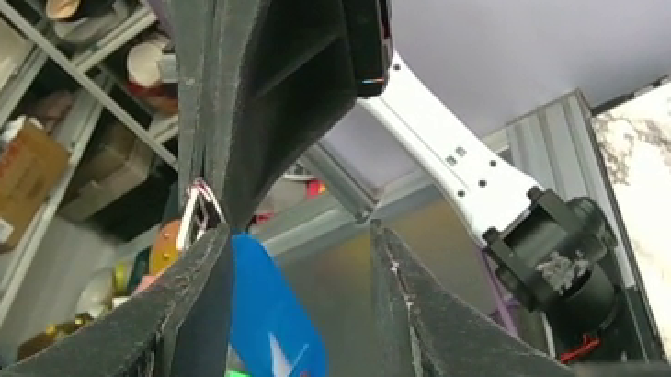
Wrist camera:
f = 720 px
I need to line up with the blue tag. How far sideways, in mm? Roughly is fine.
5 left
